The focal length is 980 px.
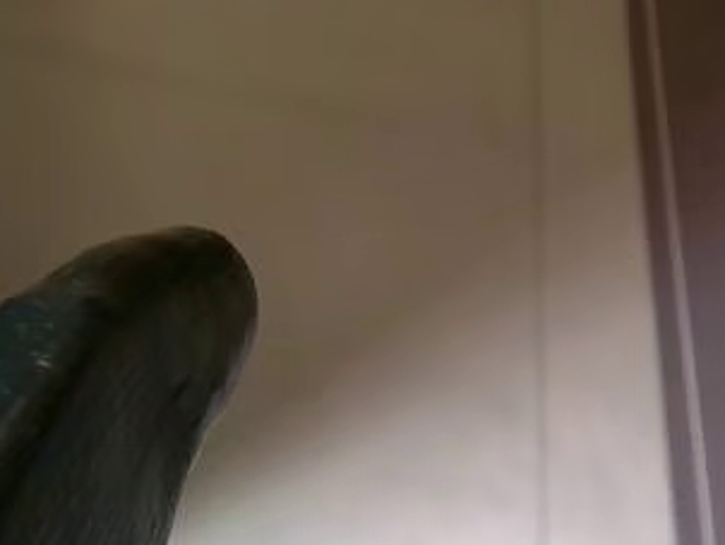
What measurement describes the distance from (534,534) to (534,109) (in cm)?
40.7

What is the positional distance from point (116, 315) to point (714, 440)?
2.714 feet

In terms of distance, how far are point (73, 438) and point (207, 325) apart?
0.028 metres

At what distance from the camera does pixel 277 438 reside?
0.784 metres

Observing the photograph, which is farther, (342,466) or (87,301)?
(342,466)

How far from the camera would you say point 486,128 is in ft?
3.014

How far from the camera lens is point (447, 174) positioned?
0.889 m

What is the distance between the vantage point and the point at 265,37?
91.3cm

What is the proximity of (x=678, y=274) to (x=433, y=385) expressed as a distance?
0.263m

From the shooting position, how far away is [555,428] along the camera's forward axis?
0.813 meters

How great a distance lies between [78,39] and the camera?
880 mm

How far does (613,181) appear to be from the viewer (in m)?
0.920

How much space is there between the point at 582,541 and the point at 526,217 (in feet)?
0.950

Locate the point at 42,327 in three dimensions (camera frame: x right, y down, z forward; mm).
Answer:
(-23, 4, 73)

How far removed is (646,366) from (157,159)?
46.3cm

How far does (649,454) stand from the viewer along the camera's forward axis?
2.667ft

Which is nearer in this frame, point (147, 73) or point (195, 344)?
point (195, 344)

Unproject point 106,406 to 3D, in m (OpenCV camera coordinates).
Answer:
(-0.018, 0.009, 0.071)

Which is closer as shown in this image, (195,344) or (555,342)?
(195,344)

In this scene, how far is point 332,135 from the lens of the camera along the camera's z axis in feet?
2.895

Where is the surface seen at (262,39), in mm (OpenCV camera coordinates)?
(-91, -218, 911)
